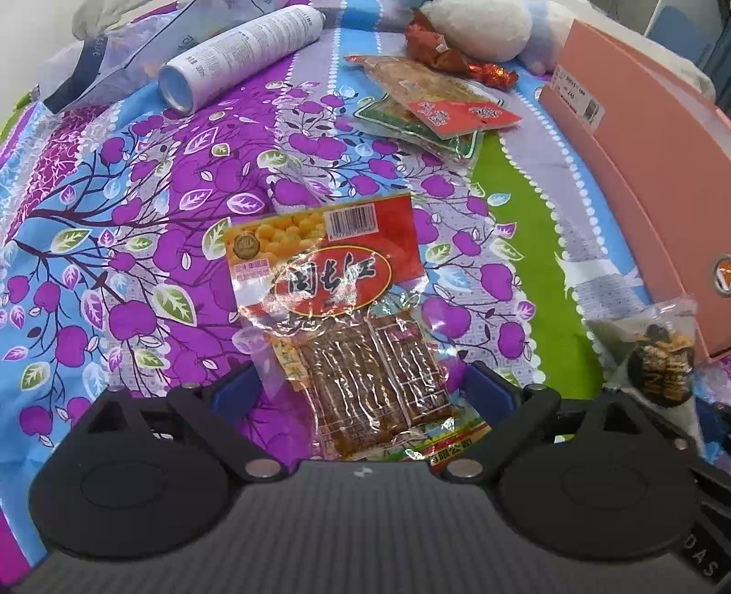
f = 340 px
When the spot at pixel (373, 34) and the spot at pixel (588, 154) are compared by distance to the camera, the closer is the spot at pixel (588, 154).
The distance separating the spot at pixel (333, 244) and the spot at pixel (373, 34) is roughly 362 millimetres.
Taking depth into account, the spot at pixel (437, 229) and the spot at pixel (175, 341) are 158 millimetres apart.
